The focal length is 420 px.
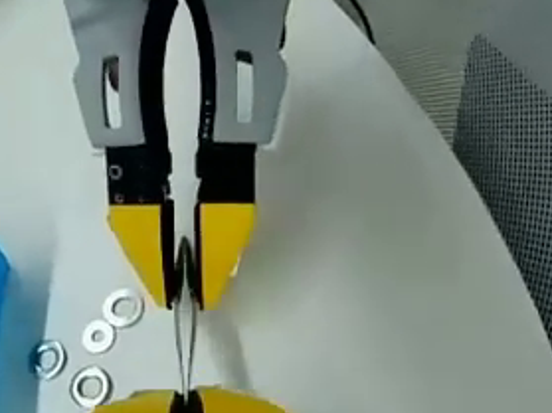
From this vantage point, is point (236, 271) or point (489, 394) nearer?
point (489, 394)

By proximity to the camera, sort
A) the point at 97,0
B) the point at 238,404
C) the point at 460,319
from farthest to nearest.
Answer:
the point at 460,319, the point at 97,0, the point at 238,404

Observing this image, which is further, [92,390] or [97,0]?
[92,390]

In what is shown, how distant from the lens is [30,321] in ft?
0.57

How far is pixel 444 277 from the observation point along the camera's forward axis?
0.19m

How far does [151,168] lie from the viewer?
14.7cm

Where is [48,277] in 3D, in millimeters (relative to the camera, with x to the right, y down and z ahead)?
(-117, 38, 192)

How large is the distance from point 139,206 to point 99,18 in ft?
0.24

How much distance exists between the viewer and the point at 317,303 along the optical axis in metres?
0.18

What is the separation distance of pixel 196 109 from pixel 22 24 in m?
0.33

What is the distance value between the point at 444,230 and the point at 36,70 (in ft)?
1.18

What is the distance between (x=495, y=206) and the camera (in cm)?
24.1

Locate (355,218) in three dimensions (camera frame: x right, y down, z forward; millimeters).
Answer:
(41, 6, 210)

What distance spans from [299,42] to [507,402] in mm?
286

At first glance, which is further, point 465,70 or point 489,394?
point 465,70

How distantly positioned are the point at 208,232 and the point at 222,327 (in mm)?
49

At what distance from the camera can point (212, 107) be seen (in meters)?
0.15

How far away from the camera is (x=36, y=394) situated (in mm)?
152

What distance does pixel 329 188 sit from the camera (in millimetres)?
223

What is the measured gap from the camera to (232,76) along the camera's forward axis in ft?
0.47

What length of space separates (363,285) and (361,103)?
0.13m

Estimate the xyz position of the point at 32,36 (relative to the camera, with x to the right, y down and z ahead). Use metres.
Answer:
(-0.264, -0.195, 0.382)

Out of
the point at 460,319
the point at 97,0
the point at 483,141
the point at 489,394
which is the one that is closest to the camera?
the point at 97,0
